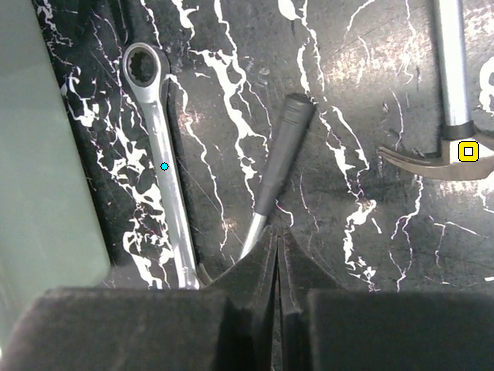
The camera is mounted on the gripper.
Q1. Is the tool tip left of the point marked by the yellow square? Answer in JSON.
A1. {"answer": true}

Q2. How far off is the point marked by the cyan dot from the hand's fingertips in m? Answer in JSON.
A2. {"answer_m": 0.130}

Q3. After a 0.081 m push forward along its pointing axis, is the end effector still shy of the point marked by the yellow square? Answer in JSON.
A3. {"answer": false}

